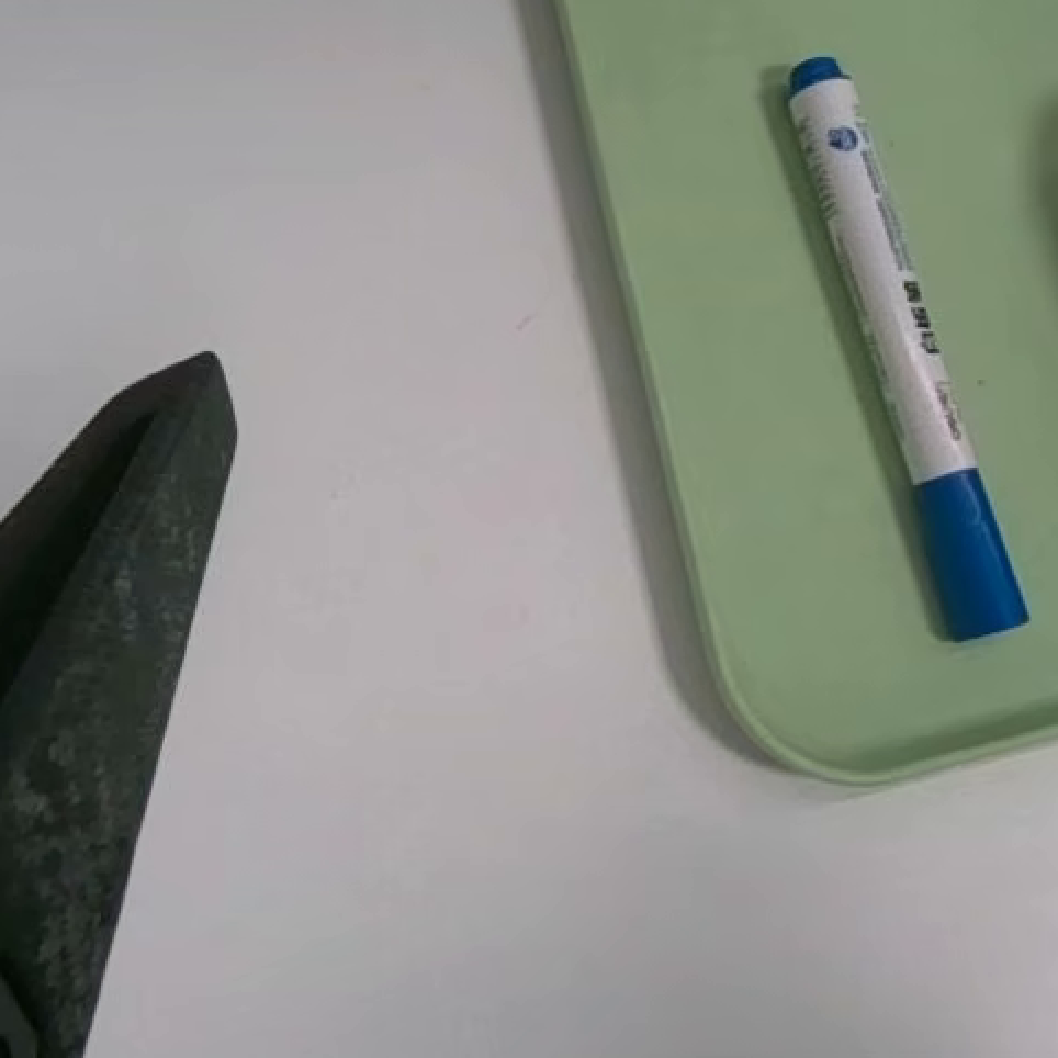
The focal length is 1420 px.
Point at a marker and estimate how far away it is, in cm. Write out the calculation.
Position in the image: (901, 308)
Endpoints: (800, 63), (991, 636)
Span in pixels = sqrt((991 - 800)^2 + (636 - 63)^2) = 604 px
Real span: about 14.3 cm
Distance from the camera = focal length * real span / span in pixels = 1420 * 14.3 / 604 = 33.6 cm
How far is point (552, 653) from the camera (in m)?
0.31
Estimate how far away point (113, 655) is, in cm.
9.5
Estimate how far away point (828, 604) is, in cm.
32.5
